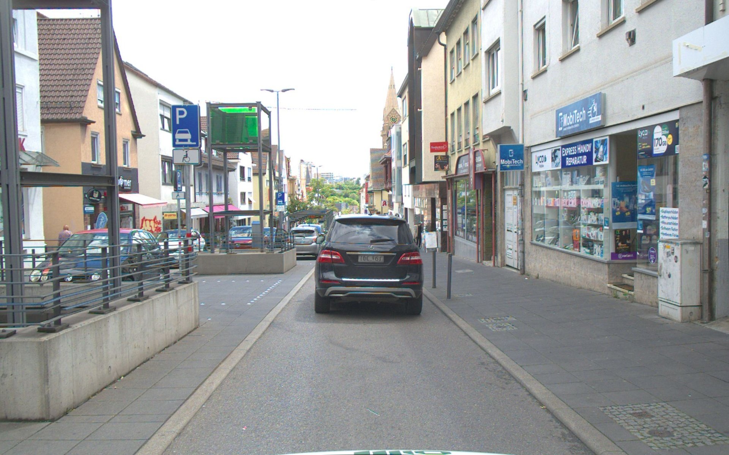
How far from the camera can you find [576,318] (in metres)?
9.40

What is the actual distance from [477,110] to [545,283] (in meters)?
10.6

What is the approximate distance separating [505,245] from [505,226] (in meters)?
0.59

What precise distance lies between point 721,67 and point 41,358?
319 inches

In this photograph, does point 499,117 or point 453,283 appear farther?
point 499,117

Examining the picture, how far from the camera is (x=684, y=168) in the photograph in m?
8.99

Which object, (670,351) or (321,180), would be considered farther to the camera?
(321,180)

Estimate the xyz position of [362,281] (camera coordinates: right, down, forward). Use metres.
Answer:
(-0.12, 0.87, 9.82)

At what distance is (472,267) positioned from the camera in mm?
20357

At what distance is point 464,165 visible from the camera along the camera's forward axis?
24.2 m

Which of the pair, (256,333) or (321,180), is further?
(321,180)

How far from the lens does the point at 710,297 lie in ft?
26.9

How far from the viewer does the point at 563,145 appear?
1405 centimetres

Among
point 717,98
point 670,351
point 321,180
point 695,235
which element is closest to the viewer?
point 670,351

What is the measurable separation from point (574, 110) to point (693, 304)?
5.60 meters

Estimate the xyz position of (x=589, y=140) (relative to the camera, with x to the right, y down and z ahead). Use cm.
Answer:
(449, -162, 1254)

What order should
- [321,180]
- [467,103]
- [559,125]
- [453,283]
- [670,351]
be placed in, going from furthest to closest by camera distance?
[321,180] → [467,103] → [453,283] → [559,125] → [670,351]

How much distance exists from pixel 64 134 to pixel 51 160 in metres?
4.30

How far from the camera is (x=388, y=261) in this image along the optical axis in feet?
33.5

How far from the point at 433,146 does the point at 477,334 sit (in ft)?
68.5

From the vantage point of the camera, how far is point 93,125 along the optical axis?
2925 cm

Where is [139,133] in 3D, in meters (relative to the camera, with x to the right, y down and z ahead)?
(-13.25, -4.95, 35.23)

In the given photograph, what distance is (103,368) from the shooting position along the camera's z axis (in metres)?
5.66
